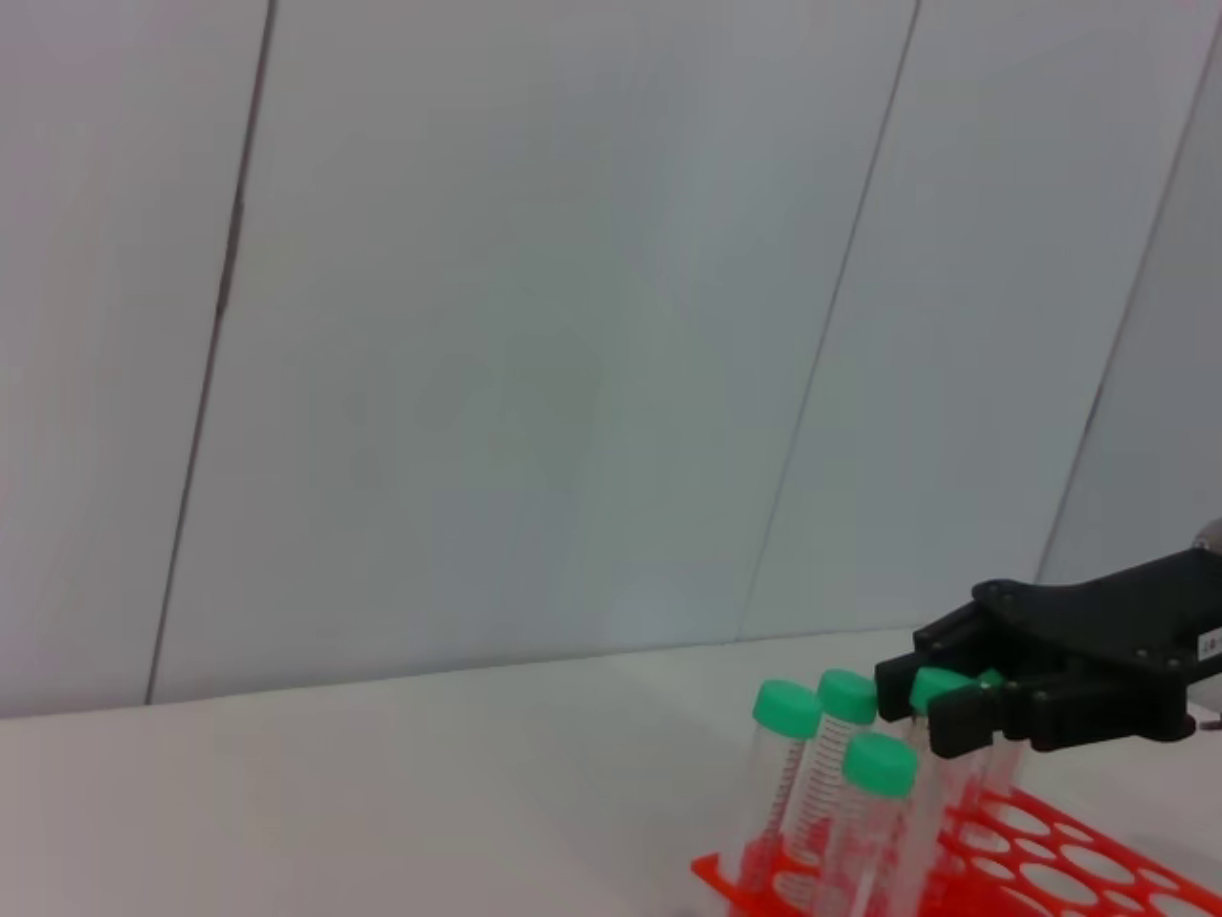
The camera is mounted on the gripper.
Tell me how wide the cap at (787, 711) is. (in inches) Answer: 0.8 inches
